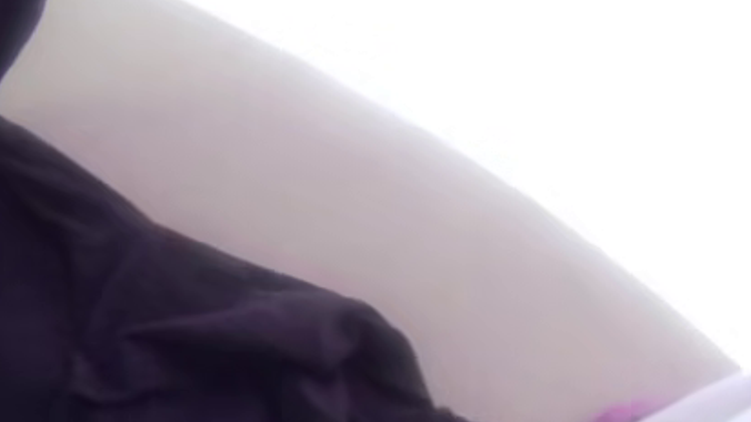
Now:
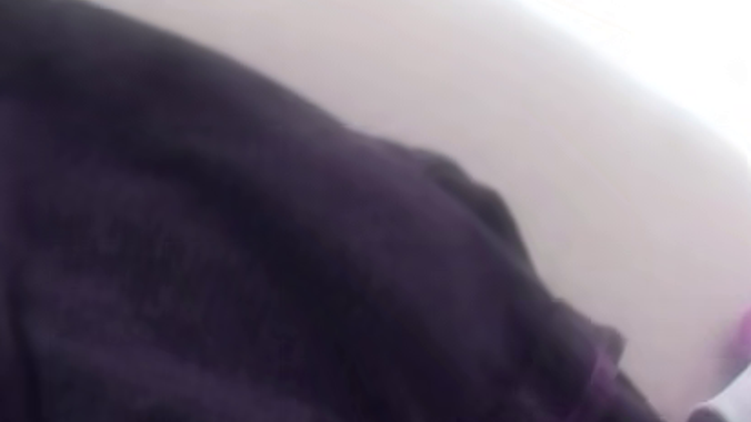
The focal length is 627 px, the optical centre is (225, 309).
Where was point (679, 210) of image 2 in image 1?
[559, 331]
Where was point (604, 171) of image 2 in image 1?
[499, 304]
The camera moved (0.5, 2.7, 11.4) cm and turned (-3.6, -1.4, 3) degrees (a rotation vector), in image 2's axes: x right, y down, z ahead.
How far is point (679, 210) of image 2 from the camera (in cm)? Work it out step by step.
Same point in image 1: (559, 331)
Lens distortion: too large to triangulate
Depth by eye ≈ 23.5 cm
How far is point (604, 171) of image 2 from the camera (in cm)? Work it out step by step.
Same point in image 1: (499, 304)
Lens distortion: too large to triangulate
Depth by eye ≈ 23.9 cm
